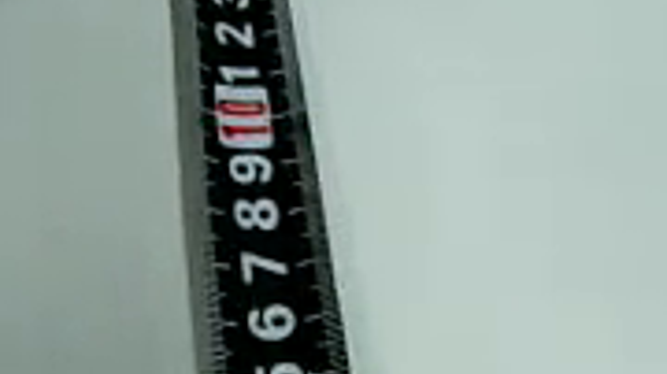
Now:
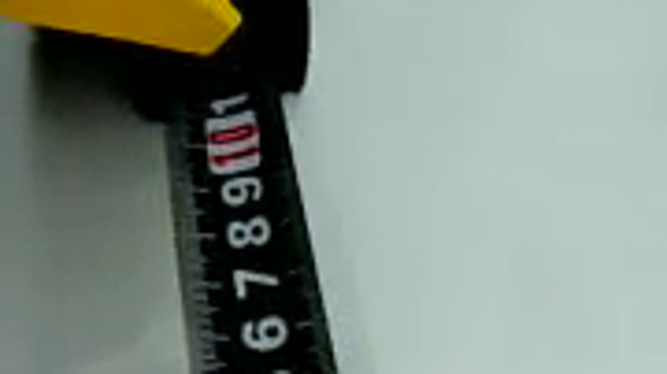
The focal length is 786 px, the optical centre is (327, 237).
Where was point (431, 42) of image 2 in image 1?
out of view
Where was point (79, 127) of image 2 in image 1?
out of view
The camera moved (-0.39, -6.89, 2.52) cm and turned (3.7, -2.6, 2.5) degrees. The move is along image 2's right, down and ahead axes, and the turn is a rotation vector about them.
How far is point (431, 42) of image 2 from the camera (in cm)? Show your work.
Match in image 1: out of view, so can't triangulate
Estimated depth: about 17.3 cm
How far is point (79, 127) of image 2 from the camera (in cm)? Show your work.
Match in image 1: out of view, so can't triangulate
Estimated depth: about 17.6 cm
